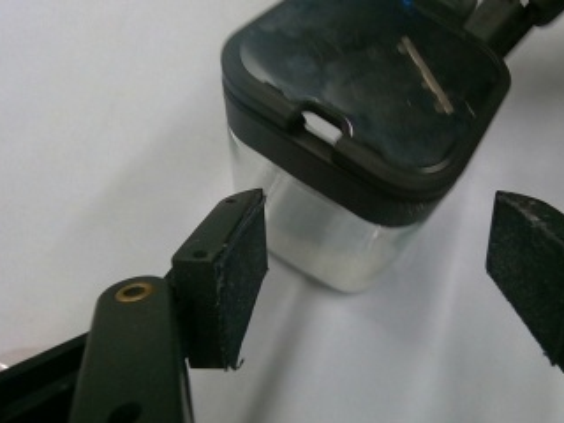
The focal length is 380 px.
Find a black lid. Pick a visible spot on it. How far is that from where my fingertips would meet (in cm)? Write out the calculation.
Where the fingertips would meet: pixel (375, 233), depth ≈ 11.2 cm
Black lid: pixel (355, 60), depth ≈ 11.7 cm
Ahead = object depth - fingertip depth = 11.7 - 11.2 = 0.5 cm
Right of the fingertips ≈ -0.6 cm
Down from the fingertips ≈ -5.3 cm
Distance = √(ahead² + right² + down²) = √(0.5² + (-0.6)² + (-5.3)²) = 5.4 cm
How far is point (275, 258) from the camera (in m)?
0.166
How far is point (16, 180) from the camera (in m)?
0.163
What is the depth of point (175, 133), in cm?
19.0
